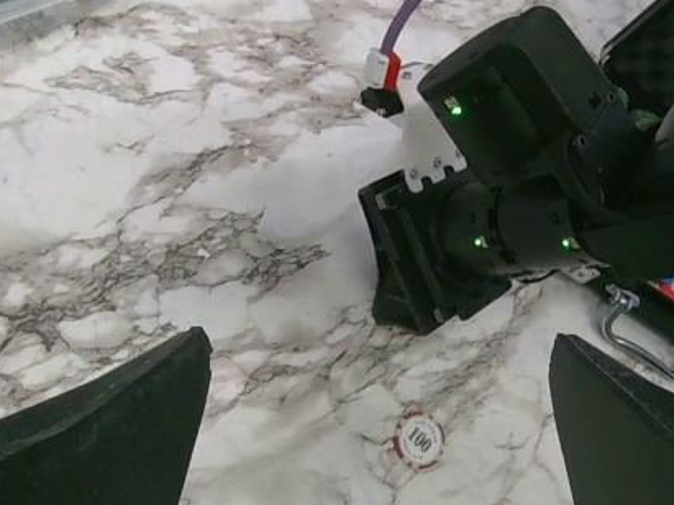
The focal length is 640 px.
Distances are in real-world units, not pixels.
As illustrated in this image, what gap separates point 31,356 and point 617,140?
1.119ft

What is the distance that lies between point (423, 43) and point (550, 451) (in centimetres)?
37.4

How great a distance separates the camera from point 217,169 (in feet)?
1.547

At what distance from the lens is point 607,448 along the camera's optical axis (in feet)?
0.344

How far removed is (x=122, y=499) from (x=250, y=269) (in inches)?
13.69

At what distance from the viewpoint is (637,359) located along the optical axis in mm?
556

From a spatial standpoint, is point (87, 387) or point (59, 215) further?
point (59, 215)

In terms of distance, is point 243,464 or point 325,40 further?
point 325,40

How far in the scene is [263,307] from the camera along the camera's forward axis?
0.449 m

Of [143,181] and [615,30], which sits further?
[615,30]

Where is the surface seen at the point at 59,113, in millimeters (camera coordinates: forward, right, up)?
(445, -181, 91)

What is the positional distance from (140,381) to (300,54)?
1.488 feet

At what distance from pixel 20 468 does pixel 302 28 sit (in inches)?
19.94

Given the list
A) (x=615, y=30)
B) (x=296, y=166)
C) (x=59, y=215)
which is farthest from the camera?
(x=615, y=30)

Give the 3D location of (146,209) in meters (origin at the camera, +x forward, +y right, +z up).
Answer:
(0.444, -0.125, 0.029)

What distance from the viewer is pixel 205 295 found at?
0.438 m

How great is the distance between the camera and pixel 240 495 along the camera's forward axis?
402mm

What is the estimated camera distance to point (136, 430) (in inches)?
4.55

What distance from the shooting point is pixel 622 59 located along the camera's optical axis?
601 mm

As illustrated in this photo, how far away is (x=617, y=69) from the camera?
61.0cm

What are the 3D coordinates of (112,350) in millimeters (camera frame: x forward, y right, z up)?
(406, -136, -60)

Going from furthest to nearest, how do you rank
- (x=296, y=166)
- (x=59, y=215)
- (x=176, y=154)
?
1. (x=296, y=166)
2. (x=176, y=154)
3. (x=59, y=215)

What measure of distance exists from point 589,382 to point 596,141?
0.187m
